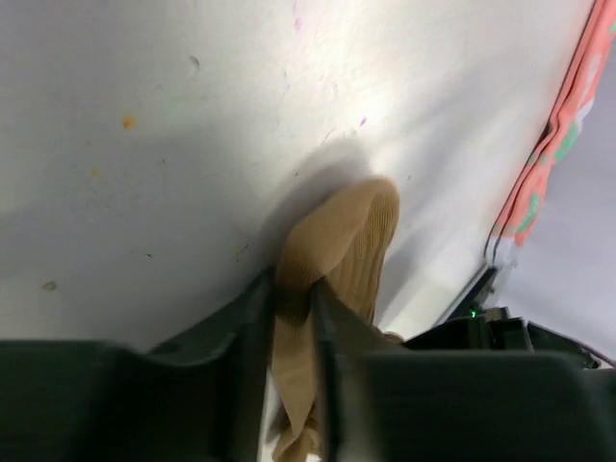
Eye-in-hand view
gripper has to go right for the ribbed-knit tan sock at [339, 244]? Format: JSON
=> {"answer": true}
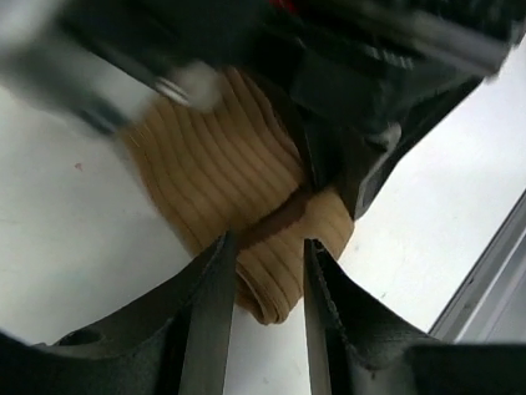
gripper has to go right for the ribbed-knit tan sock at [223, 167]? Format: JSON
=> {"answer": false}
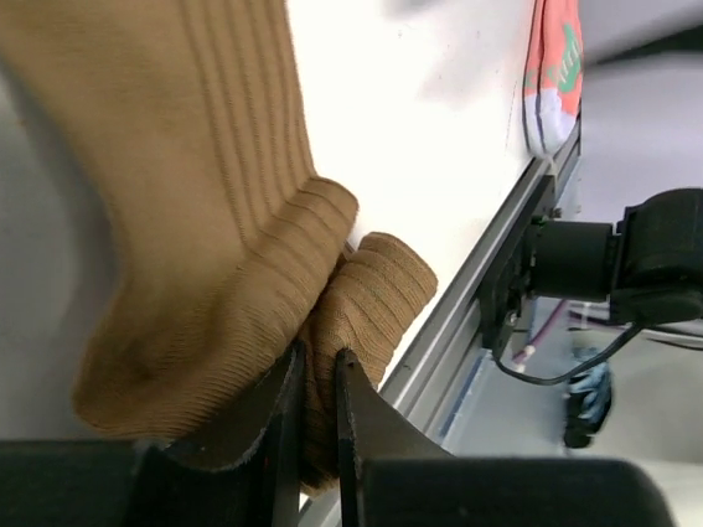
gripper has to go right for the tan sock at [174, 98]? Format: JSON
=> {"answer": false}
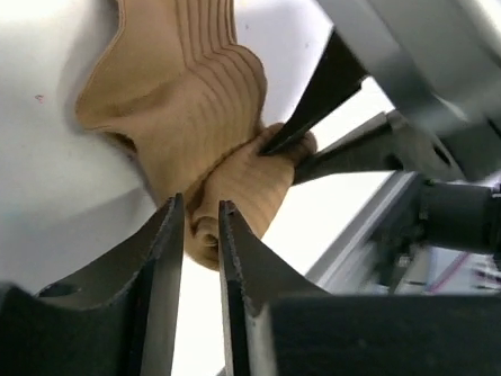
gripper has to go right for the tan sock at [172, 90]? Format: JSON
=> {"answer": false}
